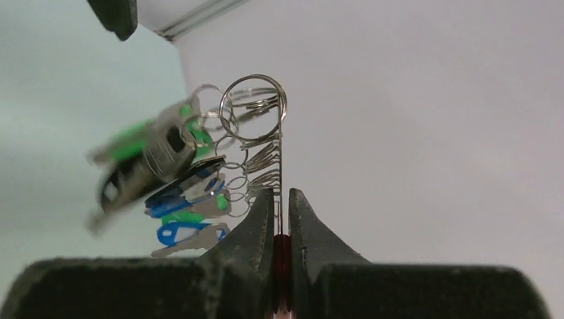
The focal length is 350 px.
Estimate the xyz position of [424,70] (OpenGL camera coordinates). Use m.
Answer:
(0.266, 0.167, -0.652)

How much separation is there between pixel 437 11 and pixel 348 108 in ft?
0.800

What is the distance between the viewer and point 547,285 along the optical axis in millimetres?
546

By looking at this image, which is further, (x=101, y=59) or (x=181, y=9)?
(x=181, y=9)

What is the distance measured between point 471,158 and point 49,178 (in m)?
0.650

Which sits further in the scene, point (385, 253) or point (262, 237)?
point (385, 253)

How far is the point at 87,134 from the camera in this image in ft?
1.761

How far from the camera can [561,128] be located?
556 millimetres

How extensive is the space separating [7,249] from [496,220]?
68.7 cm

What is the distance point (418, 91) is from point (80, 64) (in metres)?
0.591

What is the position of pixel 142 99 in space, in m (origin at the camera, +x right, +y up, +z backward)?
(-0.273, 0.117, -0.684)

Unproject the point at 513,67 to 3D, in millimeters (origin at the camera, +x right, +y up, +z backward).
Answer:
(398, 158, -592)

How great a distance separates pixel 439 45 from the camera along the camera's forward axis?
64.5 centimetres

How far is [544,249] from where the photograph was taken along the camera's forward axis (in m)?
0.551

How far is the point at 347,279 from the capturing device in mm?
34

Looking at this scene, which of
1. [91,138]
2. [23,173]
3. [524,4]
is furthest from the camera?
[524,4]

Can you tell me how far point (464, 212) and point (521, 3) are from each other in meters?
0.377

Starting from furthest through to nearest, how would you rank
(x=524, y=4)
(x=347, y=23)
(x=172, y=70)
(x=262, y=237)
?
(x=172, y=70), (x=347, y=23), (x=524, y=4), (x=262, y=237)

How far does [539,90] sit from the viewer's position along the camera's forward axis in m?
0.574

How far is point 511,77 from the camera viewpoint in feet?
1.941

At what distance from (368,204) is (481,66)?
31.8 centimetres

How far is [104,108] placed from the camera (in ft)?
1.917

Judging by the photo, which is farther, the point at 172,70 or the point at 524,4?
the point at 172,70
